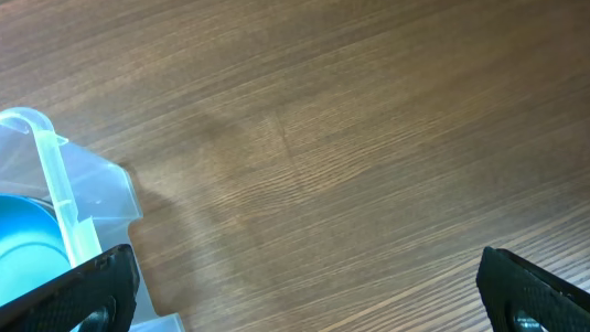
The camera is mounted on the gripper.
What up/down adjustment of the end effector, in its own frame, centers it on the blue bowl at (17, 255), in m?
0.176 m down
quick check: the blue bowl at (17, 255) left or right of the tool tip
left
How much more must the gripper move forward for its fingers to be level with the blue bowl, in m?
0.185 m
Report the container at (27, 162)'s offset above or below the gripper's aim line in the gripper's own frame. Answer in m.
0.083 m down
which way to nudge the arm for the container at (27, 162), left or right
left
